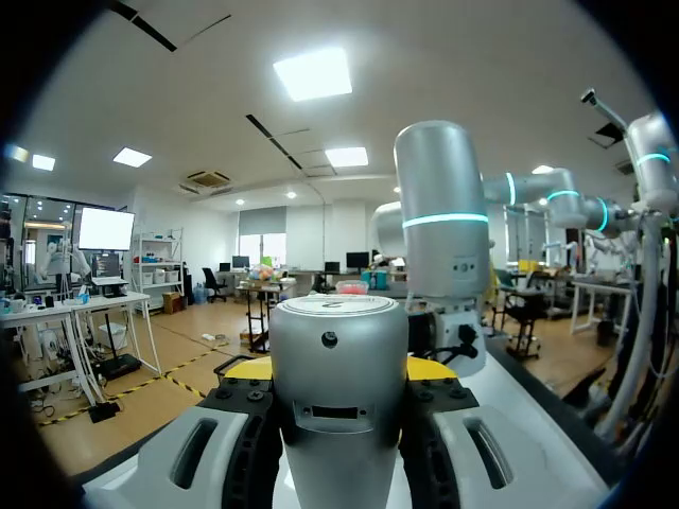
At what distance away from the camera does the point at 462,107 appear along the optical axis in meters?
1.75

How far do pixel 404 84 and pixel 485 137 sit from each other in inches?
57.68

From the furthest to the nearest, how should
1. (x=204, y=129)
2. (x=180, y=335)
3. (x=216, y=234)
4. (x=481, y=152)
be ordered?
(x=216, y=234)
(x=481, y=152)
(x=180, y=335)
(x=204, y=129)

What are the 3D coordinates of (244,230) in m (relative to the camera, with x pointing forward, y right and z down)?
(5.280, -2.548, -0.810)

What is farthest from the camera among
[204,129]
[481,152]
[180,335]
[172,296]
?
[172,296]

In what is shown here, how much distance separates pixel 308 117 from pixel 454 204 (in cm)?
258.1

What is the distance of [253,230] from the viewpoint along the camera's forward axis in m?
5.25

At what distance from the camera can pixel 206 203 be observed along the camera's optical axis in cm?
452.6

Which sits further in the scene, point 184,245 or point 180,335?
point 184,245

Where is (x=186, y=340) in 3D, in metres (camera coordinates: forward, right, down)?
(2.201, -2.009, 0.995)

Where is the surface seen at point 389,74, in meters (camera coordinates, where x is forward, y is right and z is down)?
(1.444, 0.399, -1.667)

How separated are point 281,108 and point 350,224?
329.1cm

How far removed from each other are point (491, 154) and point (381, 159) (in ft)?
5.94

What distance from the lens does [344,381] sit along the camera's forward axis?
0.06m

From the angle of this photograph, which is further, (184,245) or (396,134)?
(184,245)

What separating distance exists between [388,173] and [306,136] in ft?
6.20

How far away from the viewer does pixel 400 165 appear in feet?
0.73

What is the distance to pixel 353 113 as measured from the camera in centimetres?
212.0

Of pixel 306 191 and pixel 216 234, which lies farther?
pixel 216 234

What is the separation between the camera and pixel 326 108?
78.75 inches

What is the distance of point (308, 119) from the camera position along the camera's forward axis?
7.163 feet

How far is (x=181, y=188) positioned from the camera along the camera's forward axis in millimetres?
3583

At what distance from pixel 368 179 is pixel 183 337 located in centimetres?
405.3
